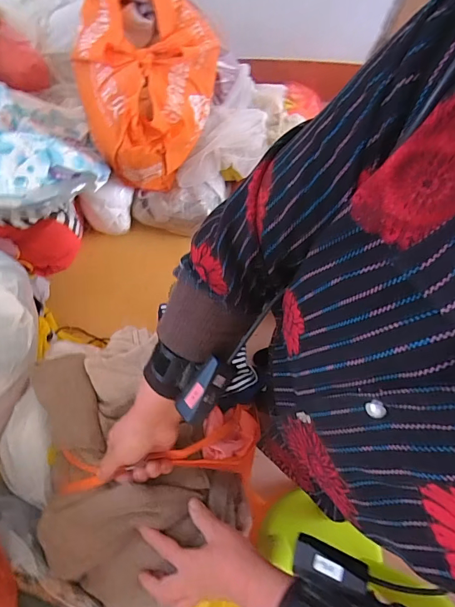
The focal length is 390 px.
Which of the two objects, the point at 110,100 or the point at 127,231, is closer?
the point at 110,100

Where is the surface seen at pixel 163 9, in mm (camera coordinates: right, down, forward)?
(-111, -506, 648)

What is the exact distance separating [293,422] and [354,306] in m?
0.137

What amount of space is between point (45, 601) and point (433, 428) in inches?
19.95

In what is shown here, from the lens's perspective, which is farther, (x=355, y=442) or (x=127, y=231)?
(x=127, y=231)

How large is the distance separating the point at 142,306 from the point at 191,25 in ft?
1.799

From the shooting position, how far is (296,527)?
2.908 feet

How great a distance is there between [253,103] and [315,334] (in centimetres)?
76.2

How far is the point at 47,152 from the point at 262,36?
4.791 feet

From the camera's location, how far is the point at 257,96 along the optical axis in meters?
0.880

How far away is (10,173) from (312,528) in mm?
933

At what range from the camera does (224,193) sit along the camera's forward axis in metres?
0.867

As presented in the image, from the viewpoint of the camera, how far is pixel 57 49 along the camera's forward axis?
76.7cm

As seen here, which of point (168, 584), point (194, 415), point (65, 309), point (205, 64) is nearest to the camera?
point (194, 415)

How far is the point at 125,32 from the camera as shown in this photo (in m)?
0.653

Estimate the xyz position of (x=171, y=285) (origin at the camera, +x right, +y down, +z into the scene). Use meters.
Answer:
(-0.130, -0.041, 0.876)

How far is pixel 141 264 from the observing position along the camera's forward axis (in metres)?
0.869

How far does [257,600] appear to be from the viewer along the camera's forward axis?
0.393 metres

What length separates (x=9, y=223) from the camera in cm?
63.7

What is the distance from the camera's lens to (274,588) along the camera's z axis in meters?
0.392

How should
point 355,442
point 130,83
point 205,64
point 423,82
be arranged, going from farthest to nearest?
point 205,64 > point 130,83 > point 355,442 > point 423,82

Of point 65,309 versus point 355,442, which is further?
point 65,309

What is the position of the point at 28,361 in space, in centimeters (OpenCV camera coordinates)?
(-30.8, 8.9, 57.7)
